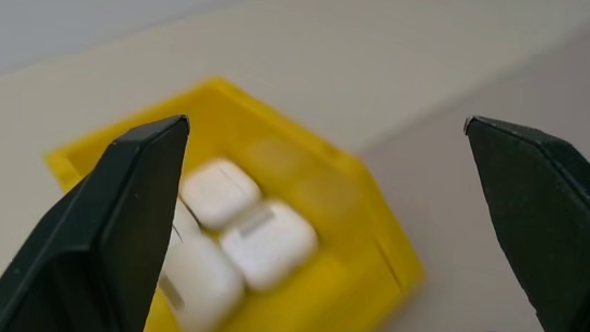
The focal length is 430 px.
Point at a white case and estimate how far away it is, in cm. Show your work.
Position in the image: (272, 240)
Edges: (238, 267), (303, 218)
Size in the image = √((303 - 238)² + (267 - 218)²) = 81 px
Actual size ≈ 4.6 cm
Distance from the camera = focal length × actual size / size in the image = 430 × 4.6 / 81 = 24.4 cm
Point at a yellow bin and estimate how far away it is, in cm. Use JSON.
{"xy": [364, 270], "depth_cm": 20.9}
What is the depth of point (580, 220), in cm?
6.6
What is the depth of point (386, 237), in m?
0.205
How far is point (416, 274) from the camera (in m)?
0.210
